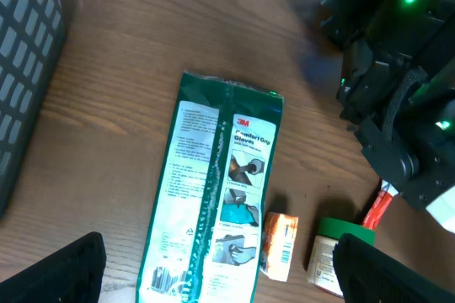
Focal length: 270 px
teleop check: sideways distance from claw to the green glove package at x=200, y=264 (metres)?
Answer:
For the green glove package at x=200, y=264: 0.020 metres left.
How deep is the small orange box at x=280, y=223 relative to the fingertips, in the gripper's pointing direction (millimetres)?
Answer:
That'd be 182 millimetres.
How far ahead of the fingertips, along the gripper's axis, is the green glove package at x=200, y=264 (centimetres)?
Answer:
15.2 centimetres forward.
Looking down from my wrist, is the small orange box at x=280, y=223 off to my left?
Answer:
No.
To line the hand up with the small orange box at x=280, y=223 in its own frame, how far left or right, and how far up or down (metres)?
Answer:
To line the gripper up with the small orange box at x=280, y=223 in its own frame, it should move 0.074 metres right and 0.146 metres down.
